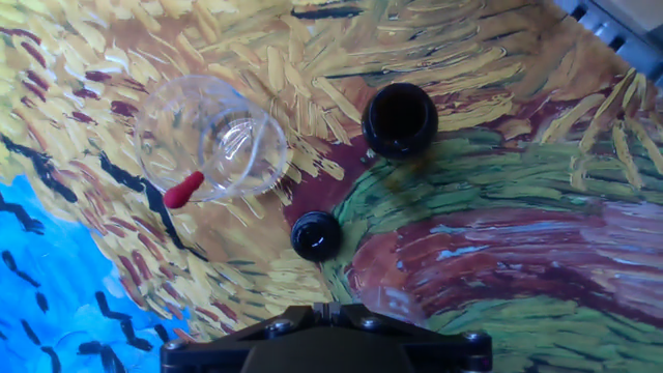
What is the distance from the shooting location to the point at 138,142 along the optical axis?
428mm

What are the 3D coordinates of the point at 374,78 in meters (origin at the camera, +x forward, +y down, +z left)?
(0.407, -0.090, -0.035)

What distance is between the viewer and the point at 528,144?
0.393 m

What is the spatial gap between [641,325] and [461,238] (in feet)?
0.523

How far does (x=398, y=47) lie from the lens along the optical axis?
0.404m

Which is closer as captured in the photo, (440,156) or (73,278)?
(440,156)

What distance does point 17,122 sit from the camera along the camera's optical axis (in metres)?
0.441

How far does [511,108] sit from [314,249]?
204 mm

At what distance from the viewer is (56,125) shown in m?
0.437

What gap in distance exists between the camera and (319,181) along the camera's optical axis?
411 millimetres

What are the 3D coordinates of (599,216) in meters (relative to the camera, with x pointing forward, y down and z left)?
(0.387, 0.028, -0.217)

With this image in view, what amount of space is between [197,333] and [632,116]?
1.358 ft

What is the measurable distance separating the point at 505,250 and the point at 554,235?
0.137 ft

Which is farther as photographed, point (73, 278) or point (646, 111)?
point (73, 278)

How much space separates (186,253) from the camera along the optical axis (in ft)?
1.387

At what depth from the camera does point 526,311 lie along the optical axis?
0.392m

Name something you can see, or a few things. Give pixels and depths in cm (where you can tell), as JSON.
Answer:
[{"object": "clear glass", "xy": [212, 140]}, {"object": "open dark bottle", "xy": [400, 118], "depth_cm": 30.7}]
